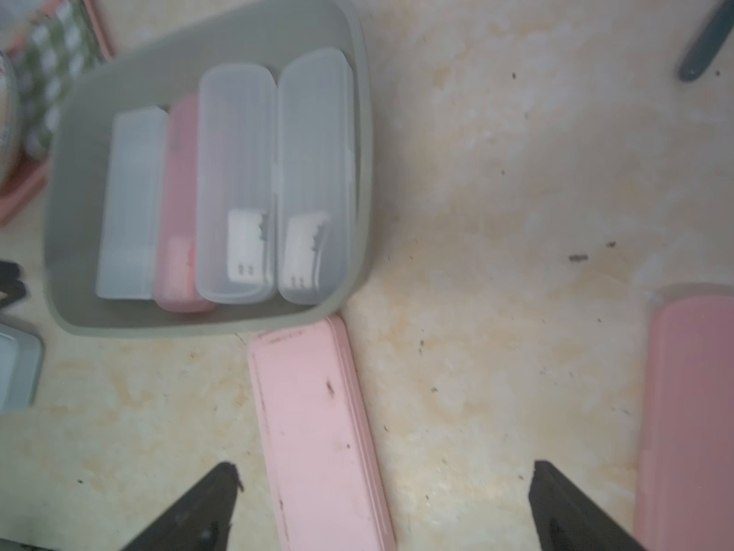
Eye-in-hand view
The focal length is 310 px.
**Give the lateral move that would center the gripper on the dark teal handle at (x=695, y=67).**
right: 21.0cm

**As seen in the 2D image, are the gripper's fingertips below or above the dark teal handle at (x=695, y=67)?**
below

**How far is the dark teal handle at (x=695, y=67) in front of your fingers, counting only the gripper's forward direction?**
about 19.2cm

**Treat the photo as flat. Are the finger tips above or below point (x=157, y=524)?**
above

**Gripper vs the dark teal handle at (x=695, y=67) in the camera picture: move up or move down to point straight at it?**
up

